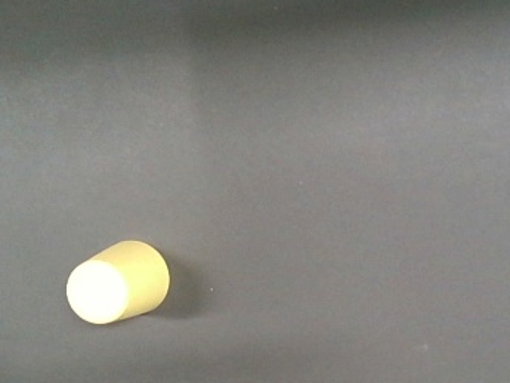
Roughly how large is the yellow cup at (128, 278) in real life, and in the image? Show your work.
True size ≈ 9.9 cm
Opposite edges: (69, 298), (165, 266)
Apparent size = √((165 - 69)² + (298 - 266)²) = 101 px
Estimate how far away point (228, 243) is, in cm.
57.1
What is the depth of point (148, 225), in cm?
57.4
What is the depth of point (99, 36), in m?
0.55
